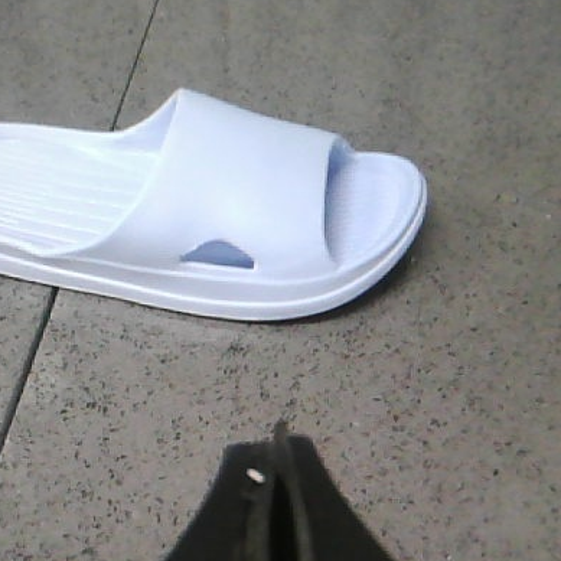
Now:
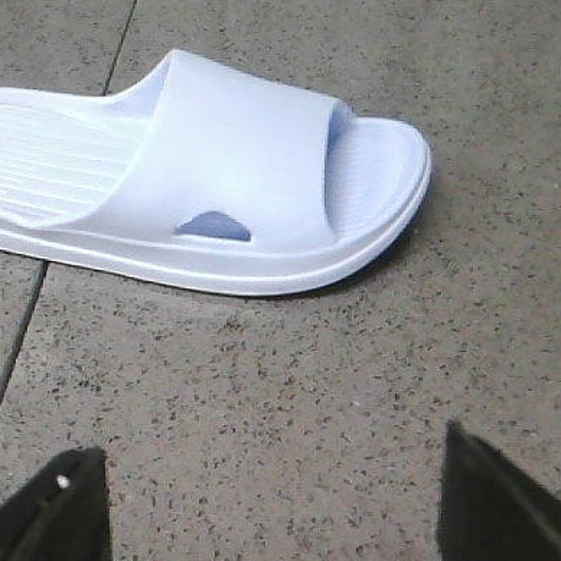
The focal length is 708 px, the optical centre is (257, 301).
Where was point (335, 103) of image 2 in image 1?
[334, 138]
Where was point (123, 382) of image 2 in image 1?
[129, 404]
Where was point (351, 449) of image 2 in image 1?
[351, 468]
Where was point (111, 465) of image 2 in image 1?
[118, 483]
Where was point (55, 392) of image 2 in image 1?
[63, 413]
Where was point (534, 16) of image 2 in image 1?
[525, 57]
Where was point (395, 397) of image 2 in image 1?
[394, 418]
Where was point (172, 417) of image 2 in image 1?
[177, 437]
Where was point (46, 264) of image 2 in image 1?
[56, 290]
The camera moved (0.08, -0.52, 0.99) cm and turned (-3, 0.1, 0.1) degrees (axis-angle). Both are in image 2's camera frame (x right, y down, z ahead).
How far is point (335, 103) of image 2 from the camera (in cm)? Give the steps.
In image 1: (334, 138)
Lens distortion: small
Corrected for the turn = (334, 138) rotated by (3, -0.1, -0.1) degrees = (333, 98)
Shift in y = 98 - 103 = -5 px, too small to triangulate
Depth by eye ≈ 32.0 cm
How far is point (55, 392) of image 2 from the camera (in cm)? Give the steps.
In image 1: (63, 413)
Lens distortion: small
Corrected for the turn = (63, 413) rotated by (3, -0.1, -0.1) degrees = (63, 376)
Shift in y = 376 - 392 = -16 px
Pixels from centre = 376 - 301 = 75 px
Depth = (focal length * move down - pixels from centre * move ahead) / shift = (708 * (-0.52) - 75 * 0.99) / (-16) = (-368.16 - 74.25) / (-16) = -442.41 / (-16) = 27.7 cm
